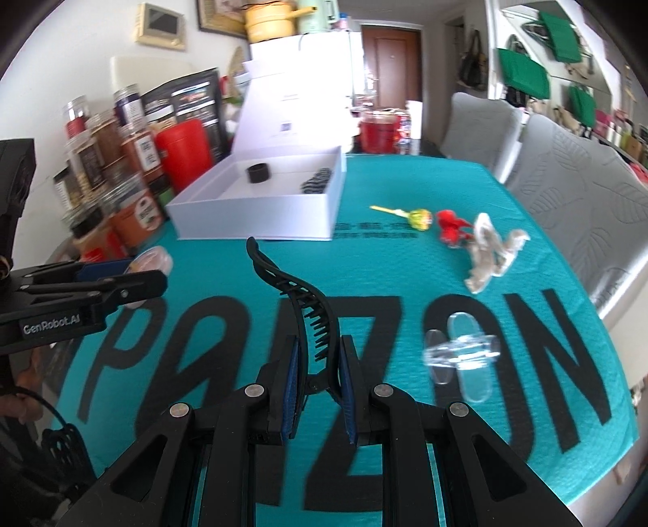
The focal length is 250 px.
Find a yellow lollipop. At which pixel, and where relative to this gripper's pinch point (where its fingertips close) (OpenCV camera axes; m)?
(419, 218), offset (0.121, -0.107, 0.147)

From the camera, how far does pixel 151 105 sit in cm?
36.2

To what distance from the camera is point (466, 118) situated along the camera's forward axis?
710 mm

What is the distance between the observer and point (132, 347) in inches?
7.54

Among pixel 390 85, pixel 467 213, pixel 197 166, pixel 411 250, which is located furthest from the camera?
pixel 390 85

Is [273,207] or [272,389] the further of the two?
[273,207]

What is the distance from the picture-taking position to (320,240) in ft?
0.94

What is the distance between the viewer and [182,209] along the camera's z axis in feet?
0.94

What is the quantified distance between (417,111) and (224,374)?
0.83 metres

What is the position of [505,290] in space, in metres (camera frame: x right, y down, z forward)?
(0.196, 0.014, 0.207)

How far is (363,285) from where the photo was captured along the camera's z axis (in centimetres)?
23.1

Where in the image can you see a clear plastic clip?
[462,351]

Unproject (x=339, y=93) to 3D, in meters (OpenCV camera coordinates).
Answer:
(0.042, -0.365, 0.400)

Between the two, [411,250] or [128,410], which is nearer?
[128,410]

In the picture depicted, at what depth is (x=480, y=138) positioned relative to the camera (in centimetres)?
63.9

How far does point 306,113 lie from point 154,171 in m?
0.30

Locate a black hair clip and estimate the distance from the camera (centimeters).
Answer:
(296, 296), 12.9 centimeters

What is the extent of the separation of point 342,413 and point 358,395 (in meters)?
0.09

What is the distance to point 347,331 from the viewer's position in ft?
0.64

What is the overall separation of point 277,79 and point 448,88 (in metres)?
3.03
